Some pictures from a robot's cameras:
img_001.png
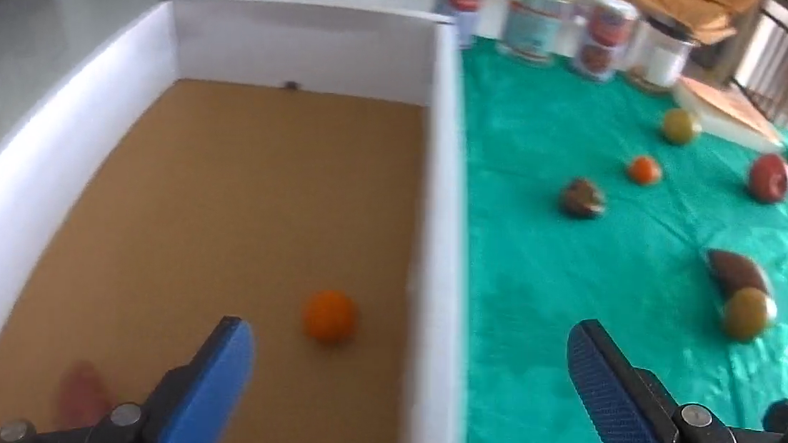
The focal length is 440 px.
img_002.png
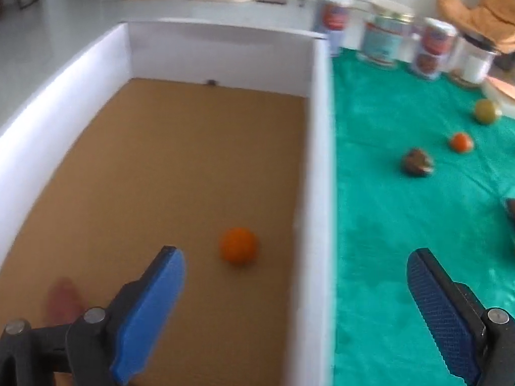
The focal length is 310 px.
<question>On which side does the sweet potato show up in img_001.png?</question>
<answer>left</answer>
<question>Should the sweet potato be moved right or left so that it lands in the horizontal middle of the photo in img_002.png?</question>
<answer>right</answer>
